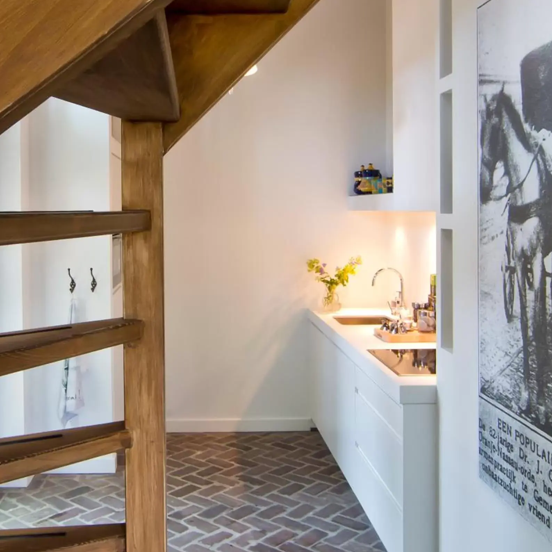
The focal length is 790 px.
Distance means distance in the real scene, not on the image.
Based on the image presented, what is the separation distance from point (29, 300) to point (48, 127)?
111 cm

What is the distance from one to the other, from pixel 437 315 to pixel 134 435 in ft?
5.44

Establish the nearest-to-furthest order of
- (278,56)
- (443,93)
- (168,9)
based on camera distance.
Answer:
(168,9) → (443,93) → (278,56)

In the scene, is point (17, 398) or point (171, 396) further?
point (171, 396)

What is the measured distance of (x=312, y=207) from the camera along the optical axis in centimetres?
631

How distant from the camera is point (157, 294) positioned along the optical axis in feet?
6.41

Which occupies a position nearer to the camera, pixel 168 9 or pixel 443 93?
pixel 168 9

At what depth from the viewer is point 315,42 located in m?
6.23

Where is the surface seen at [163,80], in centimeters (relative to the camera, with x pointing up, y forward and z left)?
(34, 138, 19)

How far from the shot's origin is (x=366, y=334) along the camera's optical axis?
5110 mm

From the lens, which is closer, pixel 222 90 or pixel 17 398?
pixel 222 90

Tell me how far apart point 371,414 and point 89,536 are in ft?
7.87

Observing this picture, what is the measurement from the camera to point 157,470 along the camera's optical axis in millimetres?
1898

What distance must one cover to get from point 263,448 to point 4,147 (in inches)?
107

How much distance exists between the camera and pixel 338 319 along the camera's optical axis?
5.82 meters

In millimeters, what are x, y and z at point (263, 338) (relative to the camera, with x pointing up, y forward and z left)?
(-502, 6340, 92)

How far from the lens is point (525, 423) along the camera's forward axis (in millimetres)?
2266

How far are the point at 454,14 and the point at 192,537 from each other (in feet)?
9.32

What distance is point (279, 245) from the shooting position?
631 cm

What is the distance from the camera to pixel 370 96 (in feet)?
20.6

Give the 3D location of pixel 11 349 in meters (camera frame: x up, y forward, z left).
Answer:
(-0.12, 1.28, 0.42)

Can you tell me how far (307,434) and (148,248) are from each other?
451 centimetres

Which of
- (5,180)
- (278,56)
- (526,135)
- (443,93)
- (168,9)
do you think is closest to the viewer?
(168,9)
